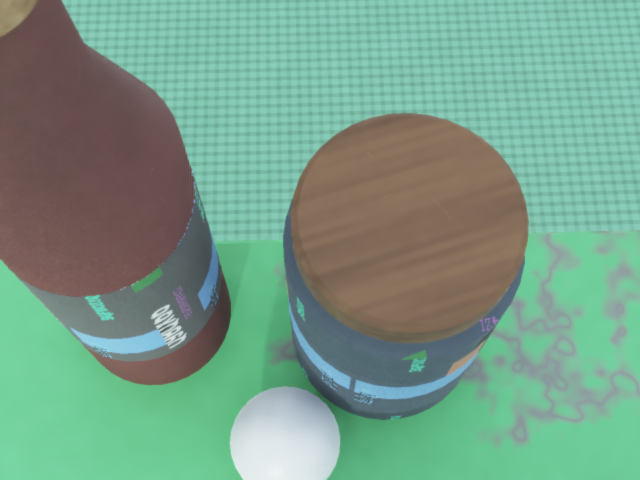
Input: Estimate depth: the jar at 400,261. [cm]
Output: Around 24.6 centimeters
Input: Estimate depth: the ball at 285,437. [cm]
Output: Around 31.0 centimeters
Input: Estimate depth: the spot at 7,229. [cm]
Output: Around 21.9 centimeters
